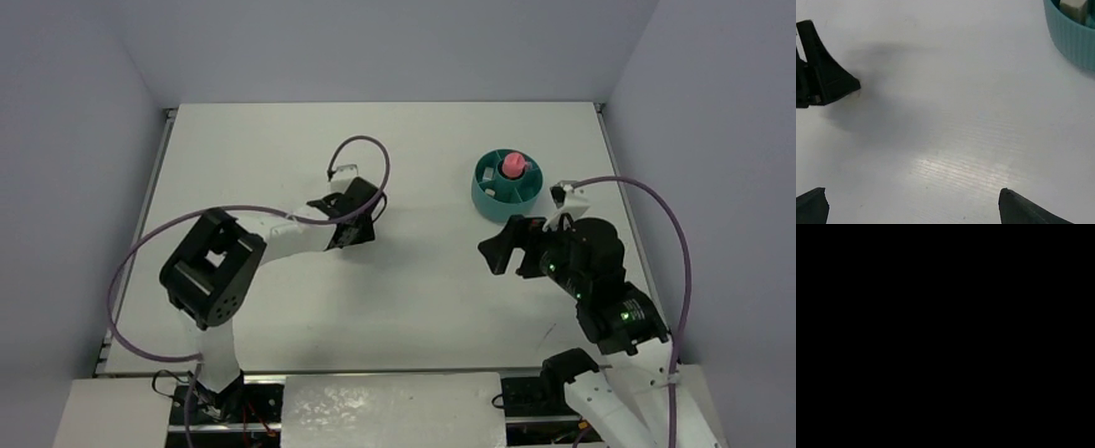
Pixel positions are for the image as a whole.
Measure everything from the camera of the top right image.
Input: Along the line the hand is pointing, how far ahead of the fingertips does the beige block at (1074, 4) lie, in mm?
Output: 182 mm
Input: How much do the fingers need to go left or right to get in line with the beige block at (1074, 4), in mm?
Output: 133 mm right
